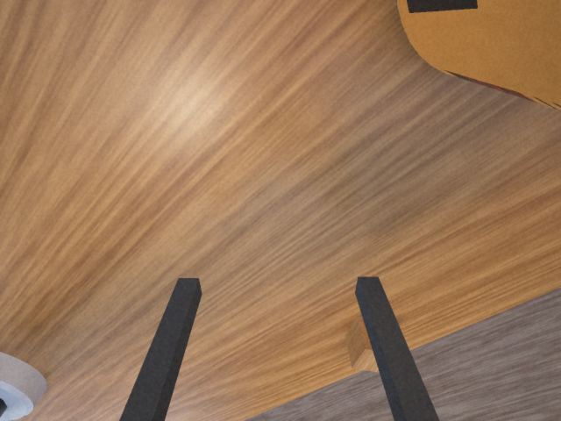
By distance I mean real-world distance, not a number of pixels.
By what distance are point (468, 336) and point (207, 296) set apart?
0.454 meters

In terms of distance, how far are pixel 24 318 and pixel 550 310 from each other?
1.957 feet

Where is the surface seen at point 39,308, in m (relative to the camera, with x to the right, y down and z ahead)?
(-0.167, 0.068, 0.196)

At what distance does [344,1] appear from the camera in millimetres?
99

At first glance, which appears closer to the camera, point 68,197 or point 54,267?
point 68,197

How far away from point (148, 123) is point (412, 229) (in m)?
0.142

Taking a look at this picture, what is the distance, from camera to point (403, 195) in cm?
14.2

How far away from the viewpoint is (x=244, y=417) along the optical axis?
11.44 inches

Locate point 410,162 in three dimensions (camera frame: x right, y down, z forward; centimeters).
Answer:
(6.1, -2.2, 13.3)

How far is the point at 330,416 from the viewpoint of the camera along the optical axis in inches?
20.71

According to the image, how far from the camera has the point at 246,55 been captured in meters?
0.109

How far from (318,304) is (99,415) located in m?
0.277

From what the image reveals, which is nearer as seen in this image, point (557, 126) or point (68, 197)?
point (557, 126)

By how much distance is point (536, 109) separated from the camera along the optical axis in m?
0.119

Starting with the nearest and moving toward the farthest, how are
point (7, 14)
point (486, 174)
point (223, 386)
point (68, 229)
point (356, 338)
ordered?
point (7, 14) < point (486, 174) < point (68, 229) < point (356, 338) < point (223, 386)

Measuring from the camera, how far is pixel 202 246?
6.41 inches

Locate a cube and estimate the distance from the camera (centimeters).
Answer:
[360, 347], 18.2 centimeters

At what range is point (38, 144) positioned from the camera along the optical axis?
0.130 m
